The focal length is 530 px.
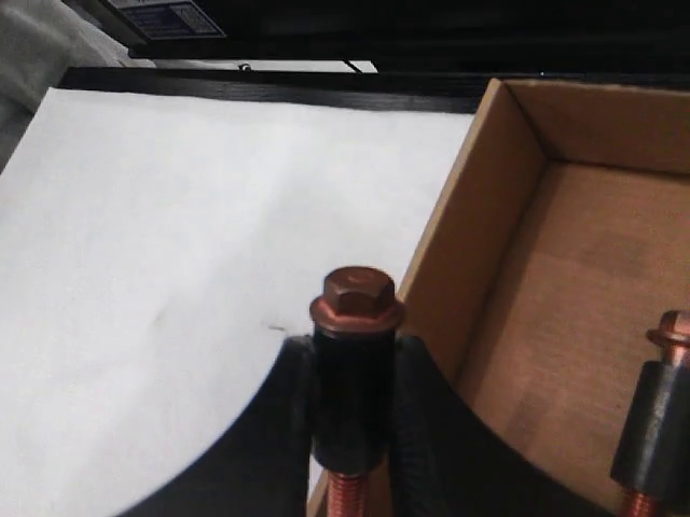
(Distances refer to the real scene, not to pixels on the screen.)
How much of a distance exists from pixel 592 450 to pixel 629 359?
0.03m

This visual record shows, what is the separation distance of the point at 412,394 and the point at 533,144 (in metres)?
0.14

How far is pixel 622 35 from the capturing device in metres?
0.23

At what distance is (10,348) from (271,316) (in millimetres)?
214

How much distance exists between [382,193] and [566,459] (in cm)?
12.7

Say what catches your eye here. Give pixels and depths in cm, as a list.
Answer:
- cardboard box [474,248]: 19.0 cm

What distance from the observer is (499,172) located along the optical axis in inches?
7.53

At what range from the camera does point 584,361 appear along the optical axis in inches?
6.77

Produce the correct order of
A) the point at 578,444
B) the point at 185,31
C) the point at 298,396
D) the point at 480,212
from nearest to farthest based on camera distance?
the point at 298,396 → the point at 578,444 → the point at 480,212 → the point at 185,31

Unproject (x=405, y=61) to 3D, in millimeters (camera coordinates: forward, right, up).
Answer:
(320, 34, 106)

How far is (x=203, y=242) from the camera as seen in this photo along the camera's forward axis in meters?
0.29

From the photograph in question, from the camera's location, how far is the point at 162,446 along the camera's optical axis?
0.24 m

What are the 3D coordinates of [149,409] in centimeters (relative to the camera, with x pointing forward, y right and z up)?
(25.7, -9.6, -8.4)

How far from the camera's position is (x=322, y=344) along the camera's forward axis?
10.4 cm

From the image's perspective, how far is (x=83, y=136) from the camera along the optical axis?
42.8 centimetres

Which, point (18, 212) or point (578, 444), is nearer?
point (578, 444)

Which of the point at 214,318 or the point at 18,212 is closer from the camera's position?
the point at 214,318

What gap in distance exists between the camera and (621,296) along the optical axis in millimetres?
173
